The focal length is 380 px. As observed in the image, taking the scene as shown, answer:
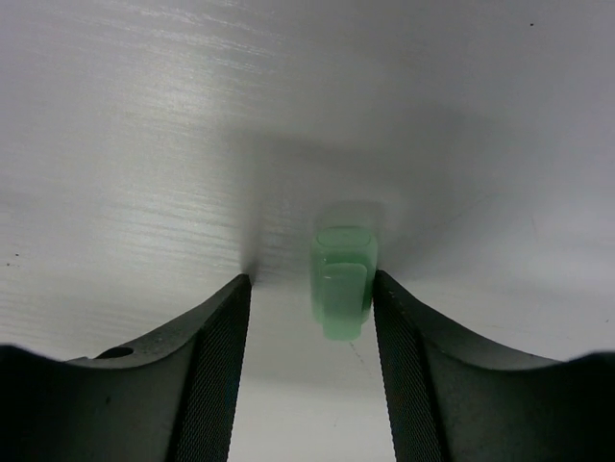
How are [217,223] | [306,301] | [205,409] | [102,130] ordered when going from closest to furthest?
[205,409]
[102,130]
[217,223]
[306,301]

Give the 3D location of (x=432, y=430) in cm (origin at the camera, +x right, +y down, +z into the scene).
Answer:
(2.4, 4.0, 7.5)

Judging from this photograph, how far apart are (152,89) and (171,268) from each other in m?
0.07

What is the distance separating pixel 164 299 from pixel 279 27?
0.378 ft

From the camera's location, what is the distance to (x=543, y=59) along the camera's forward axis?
0.330 ft

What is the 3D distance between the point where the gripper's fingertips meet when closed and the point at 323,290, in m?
0.01

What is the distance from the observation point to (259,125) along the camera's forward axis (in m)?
0.11

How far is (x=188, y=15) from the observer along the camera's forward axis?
0.307 feet

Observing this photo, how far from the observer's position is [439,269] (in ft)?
0.49

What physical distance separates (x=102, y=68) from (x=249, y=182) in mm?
51

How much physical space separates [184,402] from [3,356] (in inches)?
1.81

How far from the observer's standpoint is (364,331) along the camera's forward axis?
6.78 inches

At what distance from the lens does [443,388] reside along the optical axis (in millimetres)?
69

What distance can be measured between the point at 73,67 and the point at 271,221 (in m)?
0.07

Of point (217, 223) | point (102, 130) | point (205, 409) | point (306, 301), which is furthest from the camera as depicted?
point (306, 301)

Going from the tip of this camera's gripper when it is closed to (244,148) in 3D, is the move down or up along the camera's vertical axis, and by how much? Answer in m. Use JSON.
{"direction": "up", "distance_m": 0.044}

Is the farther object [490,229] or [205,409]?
[490,229]

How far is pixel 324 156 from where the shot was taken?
11.8 centimetres

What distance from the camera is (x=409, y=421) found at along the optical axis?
0.09 m

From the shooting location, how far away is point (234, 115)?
10.9 cm

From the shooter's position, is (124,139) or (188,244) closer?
(124,139)

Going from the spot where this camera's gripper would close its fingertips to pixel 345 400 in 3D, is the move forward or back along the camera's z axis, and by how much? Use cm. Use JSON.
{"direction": "forward", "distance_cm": 6.1}

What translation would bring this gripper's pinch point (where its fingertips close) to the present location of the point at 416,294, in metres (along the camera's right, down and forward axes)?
(0.045, 0.007, 0.008)

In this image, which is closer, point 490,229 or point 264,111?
point 264,111

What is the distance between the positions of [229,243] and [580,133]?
4.76 inches

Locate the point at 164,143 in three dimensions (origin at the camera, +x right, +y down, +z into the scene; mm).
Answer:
(-45, -27, 115)

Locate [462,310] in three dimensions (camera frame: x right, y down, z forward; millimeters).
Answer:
(65, 34, 164)
